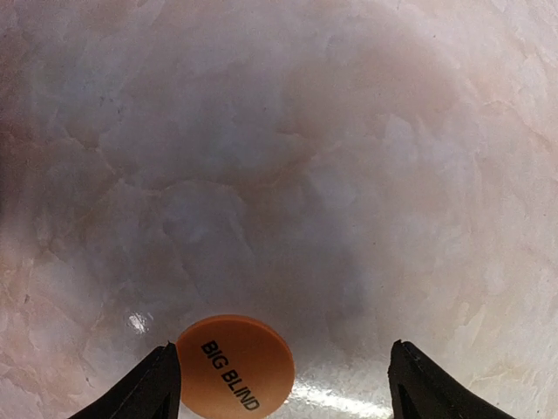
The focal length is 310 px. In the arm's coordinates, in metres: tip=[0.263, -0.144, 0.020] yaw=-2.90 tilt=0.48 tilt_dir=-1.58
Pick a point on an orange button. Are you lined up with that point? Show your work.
Orange button: at (237, 366)
Where the gripper would land: (279, 350)
Offset right in the image: about -0.016 m
Offset up in the image: about -0.005 m
Image right, in the arm's axes = (cos(yaw), sin(yaw)) = (cos(-2.90), sin(-2.90)) = (-0.971, -0.239)
Image up, in the arm's axes = (-sin(yaw), cos(yaw)) = (0.239, -0.971)
Move = offset right * image right + offset up * image up = -0.016 * (-0.971, -0.239) + (-0.005) * (0.239, -0.971) = (0.014, 0.009) m
Target = tip + move = (0.263, -0.144) + (0.014, 0.009) = (0.277, -0.135) m
Length of the move = sqrt(0.014^2 + 0.009^2) = 0.017 m
Lined up (within 0.02 m)? 0.017 < 0.02, so yes
